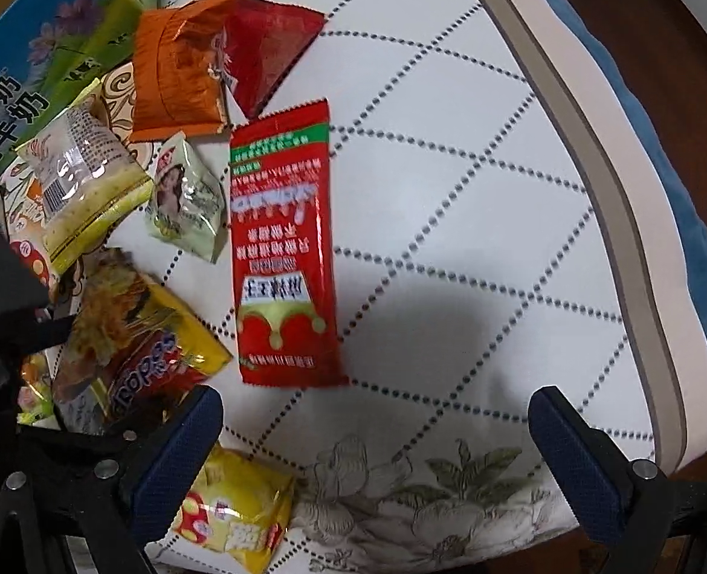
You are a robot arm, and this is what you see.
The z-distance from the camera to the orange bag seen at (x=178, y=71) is 17.2 cm.
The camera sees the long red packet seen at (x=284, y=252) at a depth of 17.9 cm.
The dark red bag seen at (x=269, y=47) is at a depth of 16.1 cm.
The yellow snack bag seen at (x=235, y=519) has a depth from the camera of 16.8 cm.
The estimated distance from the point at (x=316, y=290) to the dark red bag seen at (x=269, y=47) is 12.9 cm.
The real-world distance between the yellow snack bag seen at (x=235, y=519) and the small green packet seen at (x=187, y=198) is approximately 17.8 cm.
